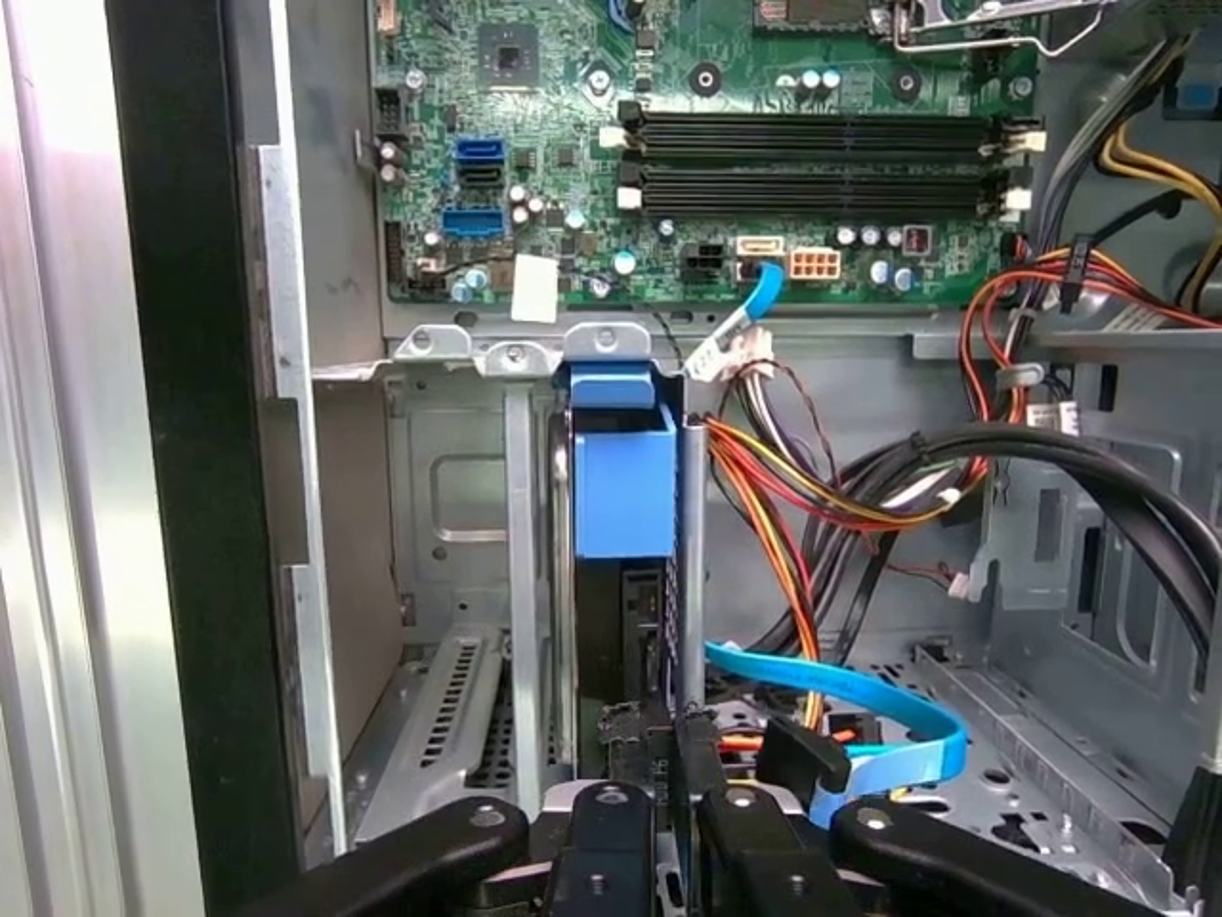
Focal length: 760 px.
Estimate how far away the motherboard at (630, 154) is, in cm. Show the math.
Actual size ~ 23.9 cm
Opposite edges: (373, 154), (1026, 154)
Size in the image = 1026 - 373 = 653 px
Depth = focal length * actual size / size in the image = 760 * 23.9 / 653 = 27.8 cm
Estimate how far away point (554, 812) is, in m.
0.117
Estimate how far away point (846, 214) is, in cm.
28.4
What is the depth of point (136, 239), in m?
0.128
